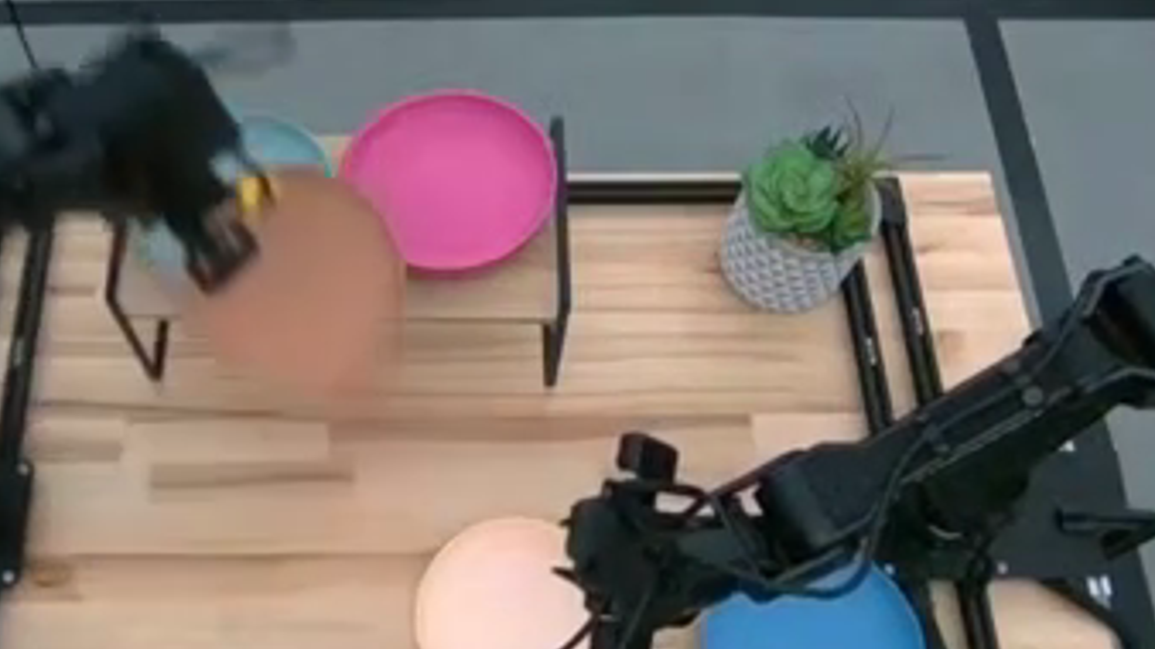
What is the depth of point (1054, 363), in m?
0.659
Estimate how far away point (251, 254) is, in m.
0.796
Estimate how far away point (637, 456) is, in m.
0.858
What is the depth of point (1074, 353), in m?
0.654
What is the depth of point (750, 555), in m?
0.726
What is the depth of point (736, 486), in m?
0.741
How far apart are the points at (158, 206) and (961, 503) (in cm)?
68.1
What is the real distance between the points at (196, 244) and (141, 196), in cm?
5.9
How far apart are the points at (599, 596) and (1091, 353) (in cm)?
38.3
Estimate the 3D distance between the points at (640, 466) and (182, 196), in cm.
40.7
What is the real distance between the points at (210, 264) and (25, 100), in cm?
17.0
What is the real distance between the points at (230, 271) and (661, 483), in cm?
37.3
